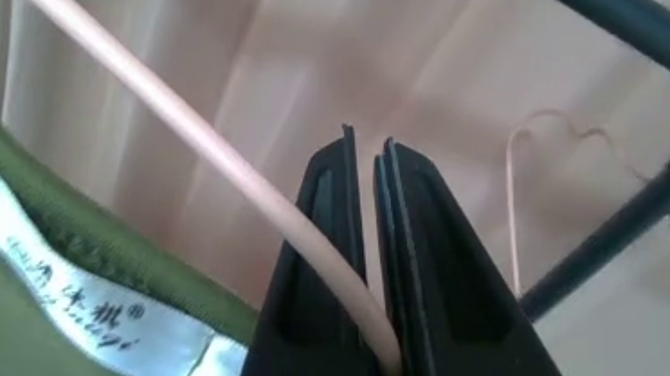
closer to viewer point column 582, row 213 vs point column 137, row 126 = point column 582, row 213
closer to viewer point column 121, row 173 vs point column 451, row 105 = point column 451, row 105
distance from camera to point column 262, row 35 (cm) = 61.6
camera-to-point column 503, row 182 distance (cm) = 63.6
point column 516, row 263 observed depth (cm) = 70.6
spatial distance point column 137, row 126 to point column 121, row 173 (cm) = 10.1
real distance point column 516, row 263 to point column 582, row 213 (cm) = 11.1
